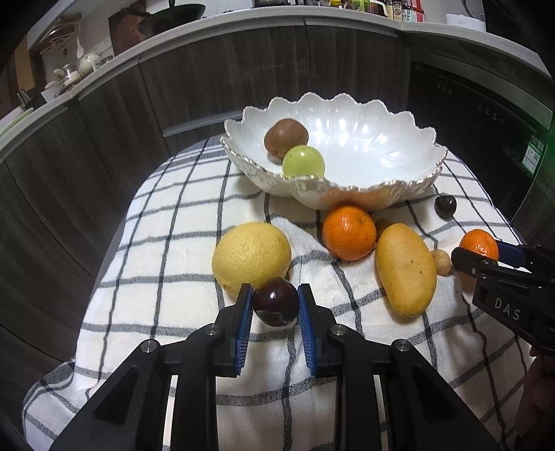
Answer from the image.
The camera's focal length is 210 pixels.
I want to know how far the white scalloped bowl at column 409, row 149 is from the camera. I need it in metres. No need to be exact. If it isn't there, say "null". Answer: Approximately 0.25 m.
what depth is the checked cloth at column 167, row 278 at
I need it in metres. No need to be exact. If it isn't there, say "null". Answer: Approximately 0.19 m.
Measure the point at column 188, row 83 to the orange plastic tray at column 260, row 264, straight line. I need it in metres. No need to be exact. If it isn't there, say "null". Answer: null
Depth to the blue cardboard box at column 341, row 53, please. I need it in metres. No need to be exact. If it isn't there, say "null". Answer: null
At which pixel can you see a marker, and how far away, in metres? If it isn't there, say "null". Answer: null
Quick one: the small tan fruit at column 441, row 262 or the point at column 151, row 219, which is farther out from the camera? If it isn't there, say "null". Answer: The point at column 151, row 219.
